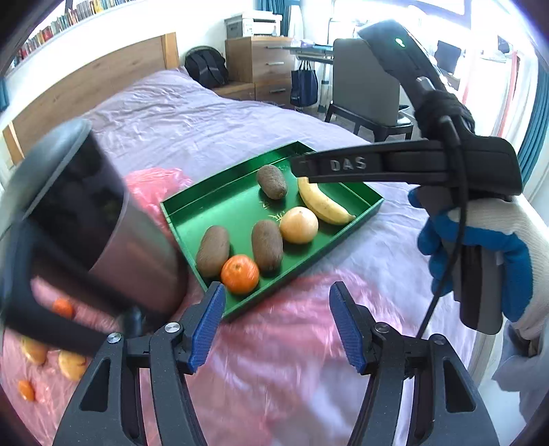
lens-to-spot at pixel (196,378) distance: 17.6 centimeters
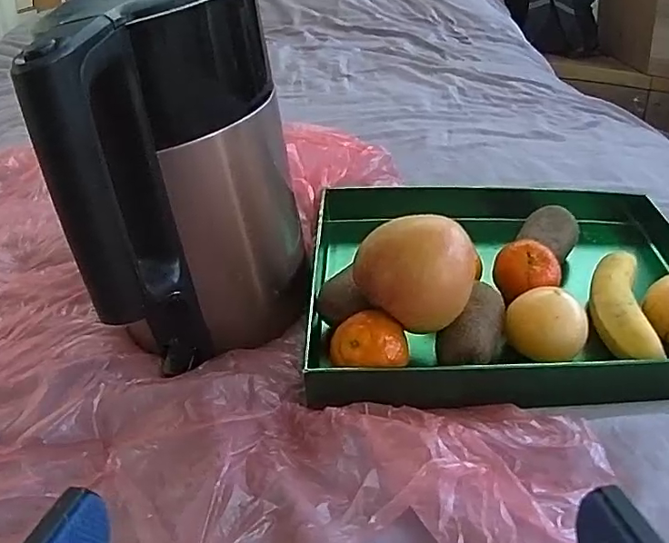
lens-to-spot at pixel (107,94) distance: 23.6 centimeters
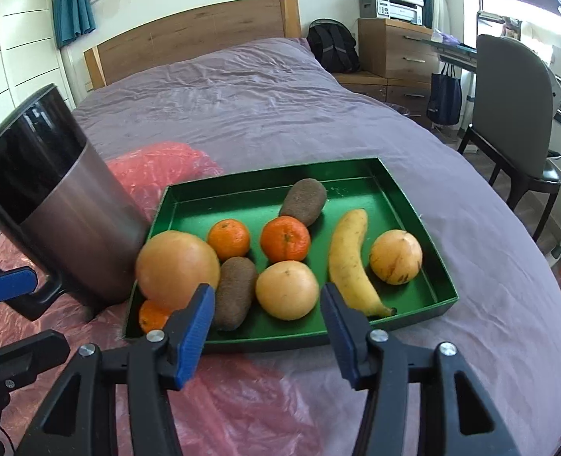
lens-to-spot at pixel (189,51) distance: 123.6 centimeters
